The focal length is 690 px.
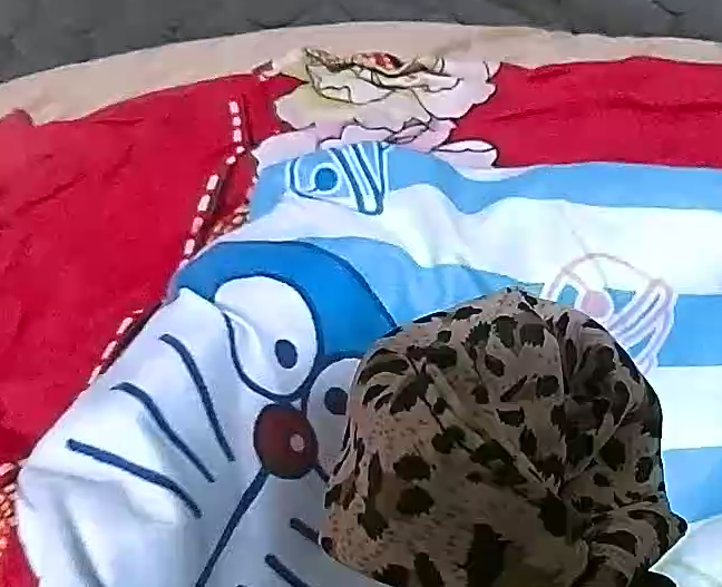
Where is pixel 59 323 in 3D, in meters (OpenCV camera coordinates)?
(-0.114, 0.009, 0.240)

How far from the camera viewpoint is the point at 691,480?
0.16 metres

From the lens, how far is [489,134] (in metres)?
0.28

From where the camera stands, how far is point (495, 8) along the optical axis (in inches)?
14.28

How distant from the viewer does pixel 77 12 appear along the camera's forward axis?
1.351 feet

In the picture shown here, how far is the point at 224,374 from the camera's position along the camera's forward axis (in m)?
0.17

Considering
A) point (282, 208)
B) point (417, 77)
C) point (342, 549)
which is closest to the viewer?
point (342, 549)

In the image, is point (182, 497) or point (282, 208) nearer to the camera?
point (182, 497)

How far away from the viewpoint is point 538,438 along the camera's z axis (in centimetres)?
8.8

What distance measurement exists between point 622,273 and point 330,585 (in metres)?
0.11

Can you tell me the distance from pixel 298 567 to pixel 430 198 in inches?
4.05

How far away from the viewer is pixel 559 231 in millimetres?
174

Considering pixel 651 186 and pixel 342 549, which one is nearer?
pixel 342 549

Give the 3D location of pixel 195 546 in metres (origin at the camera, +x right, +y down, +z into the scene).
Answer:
(-0.040, 0.055, 0.146)

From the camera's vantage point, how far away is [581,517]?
0.08 meters

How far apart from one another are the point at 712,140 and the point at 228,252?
0.644ft

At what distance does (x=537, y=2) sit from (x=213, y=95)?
0.18 m

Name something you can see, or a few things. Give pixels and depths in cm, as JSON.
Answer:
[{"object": "leopard-print scrunchie", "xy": [505, 443], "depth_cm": 8.3}]
